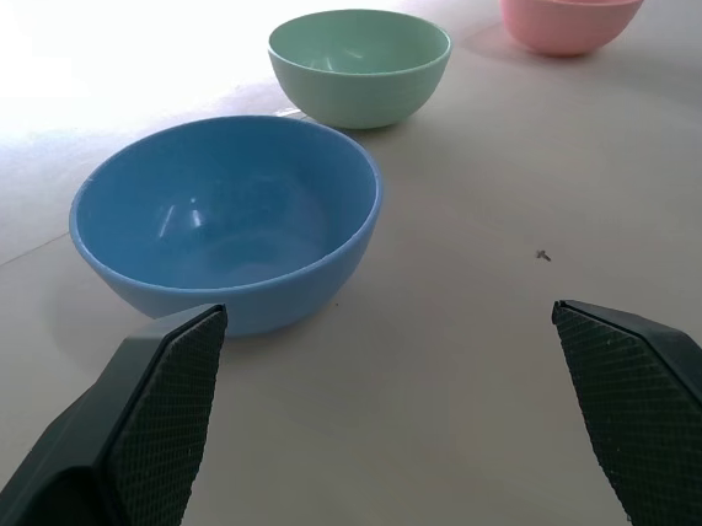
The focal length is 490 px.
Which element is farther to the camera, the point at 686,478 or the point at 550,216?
the point at 550,216

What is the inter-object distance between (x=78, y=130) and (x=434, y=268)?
290 millimetres

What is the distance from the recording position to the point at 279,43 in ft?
1.158

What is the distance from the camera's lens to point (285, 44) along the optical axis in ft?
1.181

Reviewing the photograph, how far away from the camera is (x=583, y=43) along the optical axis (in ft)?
1.425

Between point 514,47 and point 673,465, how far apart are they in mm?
483

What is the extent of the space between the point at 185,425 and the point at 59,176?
30.3 centimetres

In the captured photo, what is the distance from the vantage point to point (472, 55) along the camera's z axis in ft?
1.498

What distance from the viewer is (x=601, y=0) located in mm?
475

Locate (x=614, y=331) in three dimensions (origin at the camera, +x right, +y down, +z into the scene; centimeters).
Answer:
(4.5, 1.2, 8.1)

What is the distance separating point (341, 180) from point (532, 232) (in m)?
0.113

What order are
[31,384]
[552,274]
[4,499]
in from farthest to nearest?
1. [552,274]
2. [31,384]
3. [4,499]

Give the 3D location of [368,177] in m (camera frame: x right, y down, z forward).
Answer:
(0.008, -0.038, 0.216)

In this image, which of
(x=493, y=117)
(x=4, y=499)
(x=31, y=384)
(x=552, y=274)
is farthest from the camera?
(x=493, y=117)

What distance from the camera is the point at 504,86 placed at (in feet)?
1.342

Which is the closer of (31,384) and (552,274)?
(31,384)

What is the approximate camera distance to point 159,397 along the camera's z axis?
6.8cm

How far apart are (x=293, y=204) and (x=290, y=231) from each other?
1.5cm

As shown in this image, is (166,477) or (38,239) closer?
(166,477)

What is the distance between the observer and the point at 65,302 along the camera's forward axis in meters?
0.232

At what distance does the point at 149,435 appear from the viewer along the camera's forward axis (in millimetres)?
65

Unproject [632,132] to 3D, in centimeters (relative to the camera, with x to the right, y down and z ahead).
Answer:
(20.6, -9.6, 35.5)

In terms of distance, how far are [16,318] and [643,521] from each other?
25.3cm
